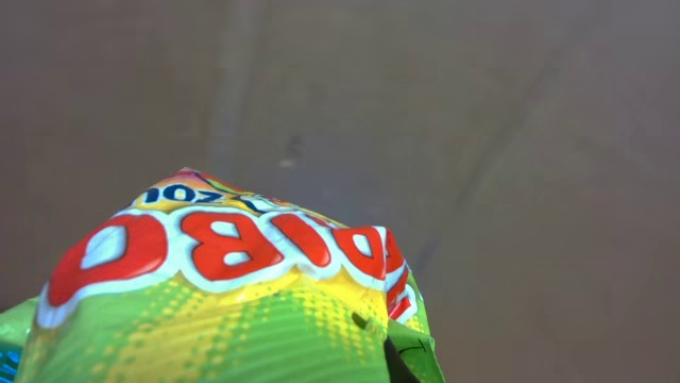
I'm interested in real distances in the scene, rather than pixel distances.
| est. distance pixel (564,246) to pixel (385,199) | 11 cm |
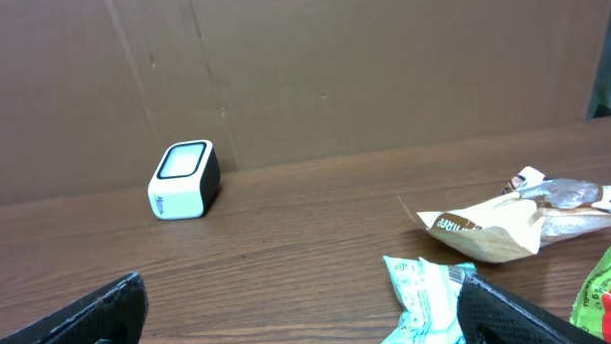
| est. distance pixel (530,194) to pixel (190,266) | 38 cm |
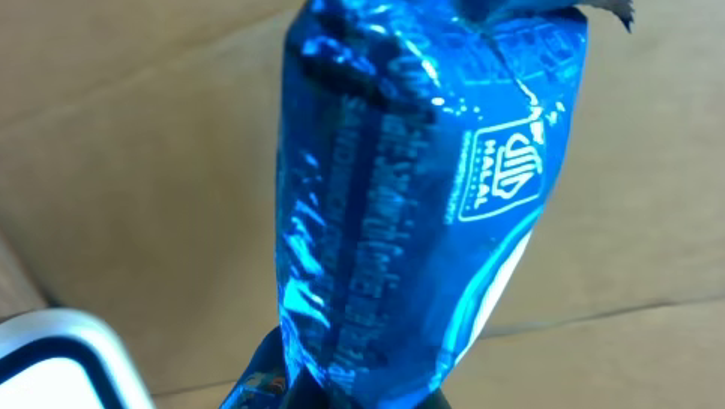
| est. distance pixel (108,266) to pixel (712,217) | 24 cm |
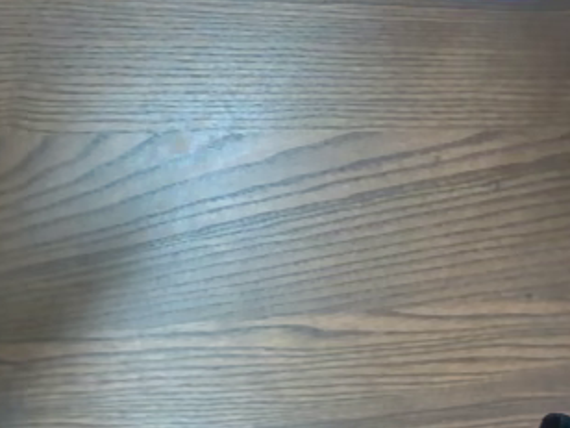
| est. distance pixel (565,380) to pixel (182,186) | 32 cm |
